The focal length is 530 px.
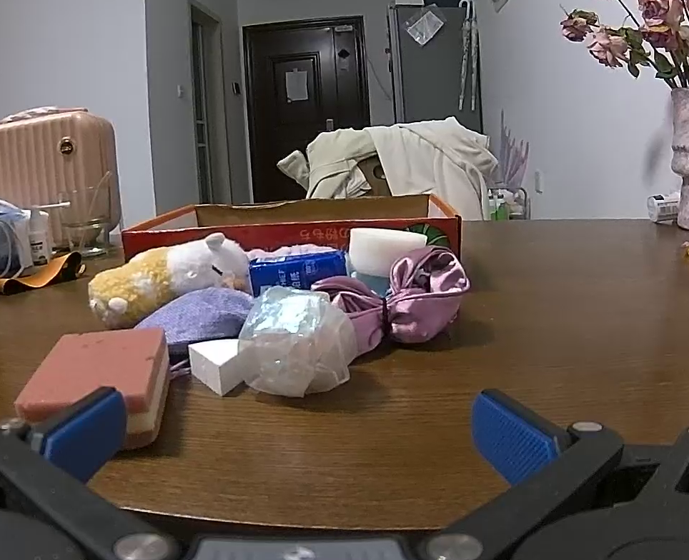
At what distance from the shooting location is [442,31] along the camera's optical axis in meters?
3.026

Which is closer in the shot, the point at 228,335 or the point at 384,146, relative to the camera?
the point at 228,335

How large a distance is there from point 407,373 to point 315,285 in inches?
3.50

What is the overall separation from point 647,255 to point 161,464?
61.6 cm

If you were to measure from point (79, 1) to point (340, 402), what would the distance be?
3379mm

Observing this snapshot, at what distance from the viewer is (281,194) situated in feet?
16.645

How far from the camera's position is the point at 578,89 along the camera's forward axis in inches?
59.10

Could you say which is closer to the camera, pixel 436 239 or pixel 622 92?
pixel 436 239

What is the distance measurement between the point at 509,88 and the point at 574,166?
953mm

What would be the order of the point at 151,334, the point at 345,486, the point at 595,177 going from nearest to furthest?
the point at 345,486 < the point at 151,334 < the point at 595,177

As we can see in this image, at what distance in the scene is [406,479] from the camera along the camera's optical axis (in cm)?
21.7

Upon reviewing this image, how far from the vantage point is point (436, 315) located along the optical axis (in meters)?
0.357

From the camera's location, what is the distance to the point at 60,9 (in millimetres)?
2672

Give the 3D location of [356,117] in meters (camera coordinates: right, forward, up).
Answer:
(0.123, 4.842, 1.522)

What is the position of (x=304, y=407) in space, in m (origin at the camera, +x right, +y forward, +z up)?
(-0.021, 0.286, -0.070)

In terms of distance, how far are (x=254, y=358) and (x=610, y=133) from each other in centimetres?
136.7

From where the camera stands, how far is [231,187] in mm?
4598

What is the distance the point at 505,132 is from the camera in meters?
2.581

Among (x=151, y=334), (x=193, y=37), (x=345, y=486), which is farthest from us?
(x=193, y=37)

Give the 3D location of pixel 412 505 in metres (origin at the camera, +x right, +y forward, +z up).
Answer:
(0.028, 0.199, -0.090)

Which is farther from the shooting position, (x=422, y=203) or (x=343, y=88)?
(x=343, y=88)

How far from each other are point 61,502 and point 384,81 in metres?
5.044

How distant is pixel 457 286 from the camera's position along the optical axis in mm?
369
